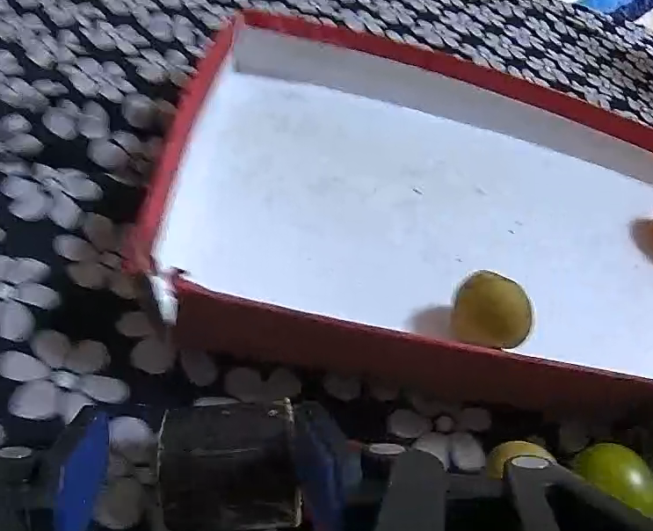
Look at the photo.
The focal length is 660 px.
closest to cam between the spot at pixel column 47, row 100 and the dark brown stubby chunk at pixel column 230, row 476?
(A) the dark brown stubby chunk at pixel column 230, row 476
(B) the spot at pixel column 47, row 100

(A) the dark brown stubby chunk at pixel column 230, row 476

Judging from the image, how far is the dark brown stubby chunk at pixel column 230, row 476 from the spot at pixel column 44, row 184?
(A) 33.0 centimetres
(B) 16.0 centimetres

(B) 16.0 centimetres

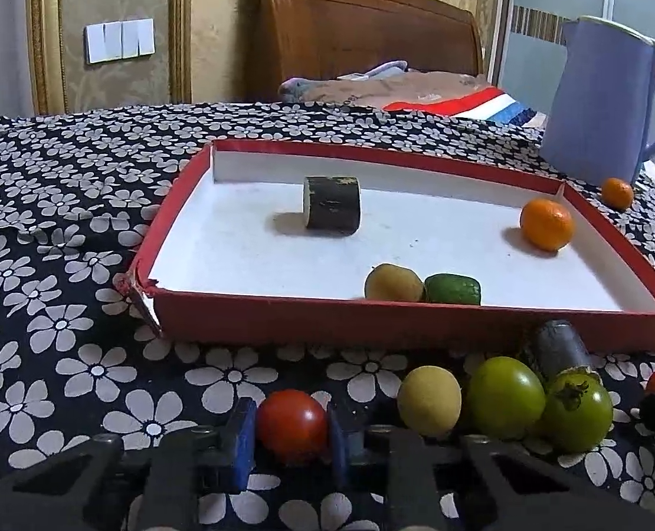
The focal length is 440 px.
closest to cam between the dark cylinder at pixel column 560, row 346 and the red tomato at pixel column 293, row 425?
(A) the red tomato
(B) the dark cylinder

(A) the red tomato

Judging from the image, how far is the red-rimmed white tray at pixel column 402, row 316 from the small orange at pixel column 617, row 192?
(A) 42.8 centimetres
(B) 70.9 centimetres

(A) 42.8 centimetres

